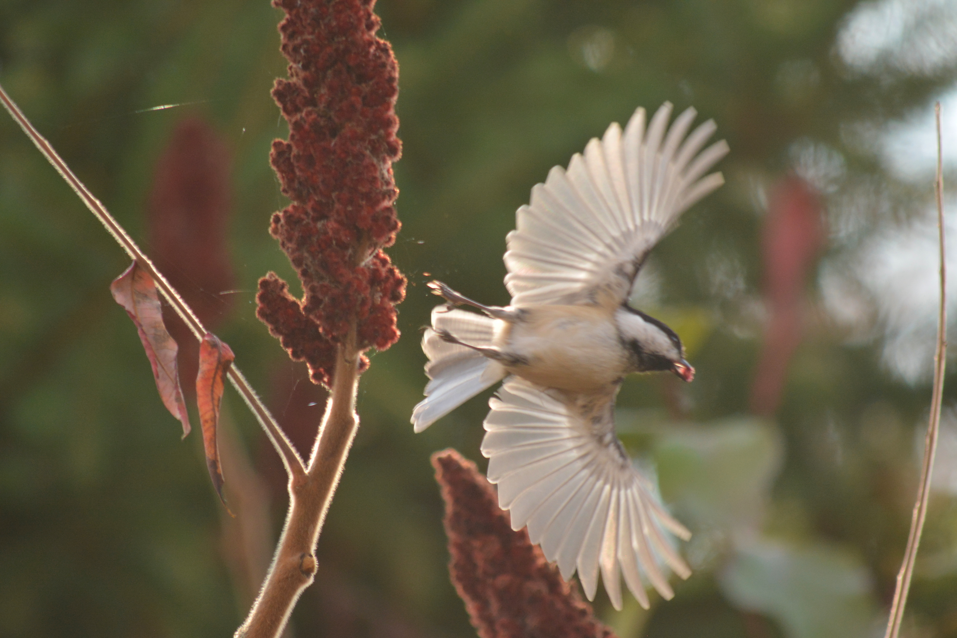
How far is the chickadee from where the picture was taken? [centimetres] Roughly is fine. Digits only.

49

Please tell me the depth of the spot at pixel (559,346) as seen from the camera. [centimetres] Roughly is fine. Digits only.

49

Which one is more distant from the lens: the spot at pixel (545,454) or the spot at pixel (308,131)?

spot at pixel (545,454)

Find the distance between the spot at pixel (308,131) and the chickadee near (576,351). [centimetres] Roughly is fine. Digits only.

16

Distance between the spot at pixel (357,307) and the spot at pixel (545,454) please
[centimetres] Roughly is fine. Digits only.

16

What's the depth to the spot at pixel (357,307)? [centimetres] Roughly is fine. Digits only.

37

